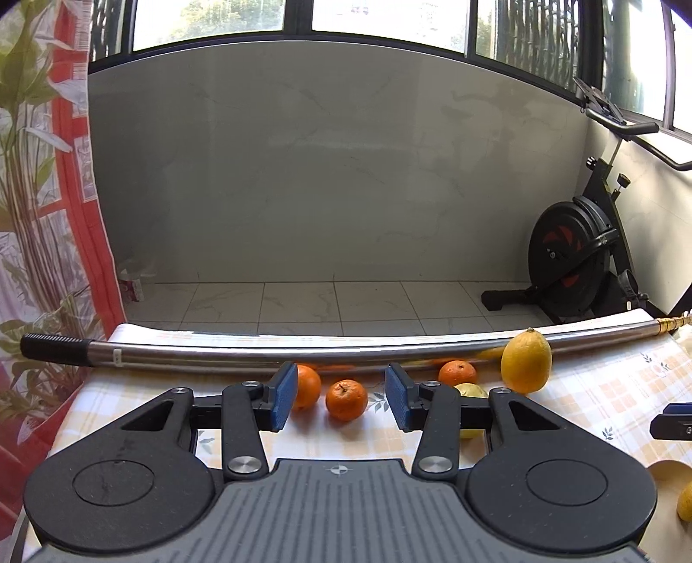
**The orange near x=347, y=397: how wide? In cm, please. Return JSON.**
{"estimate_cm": 3.5}

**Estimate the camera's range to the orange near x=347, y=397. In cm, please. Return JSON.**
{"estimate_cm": 25.4}

